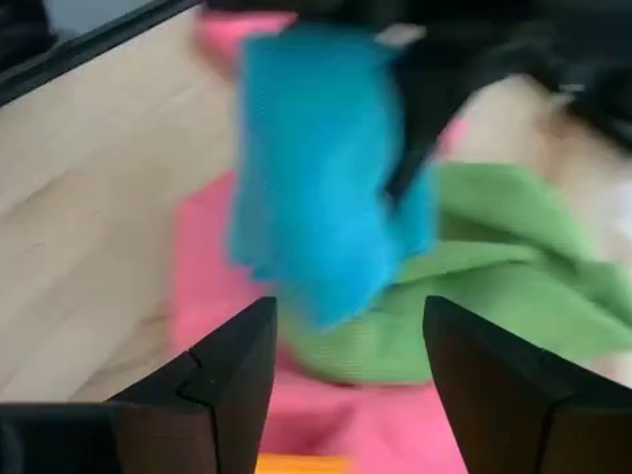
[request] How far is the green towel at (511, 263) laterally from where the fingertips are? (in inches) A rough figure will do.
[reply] Maybe 4in right.
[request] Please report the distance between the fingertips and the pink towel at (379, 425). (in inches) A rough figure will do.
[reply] That's about 5in.
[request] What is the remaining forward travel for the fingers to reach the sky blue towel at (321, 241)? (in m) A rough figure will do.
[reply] 0.03m in the pointing direction.
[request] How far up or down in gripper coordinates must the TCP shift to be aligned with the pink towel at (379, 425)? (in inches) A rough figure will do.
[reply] It's 4in down in the gripper's frame.
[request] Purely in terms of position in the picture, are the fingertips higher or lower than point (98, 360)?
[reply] The fingertips are higher in the picture.
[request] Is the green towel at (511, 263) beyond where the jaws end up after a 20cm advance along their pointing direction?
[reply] No
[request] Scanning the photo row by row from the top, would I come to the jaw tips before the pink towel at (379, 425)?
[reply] Yes.
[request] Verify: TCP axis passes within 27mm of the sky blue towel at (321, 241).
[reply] Yes
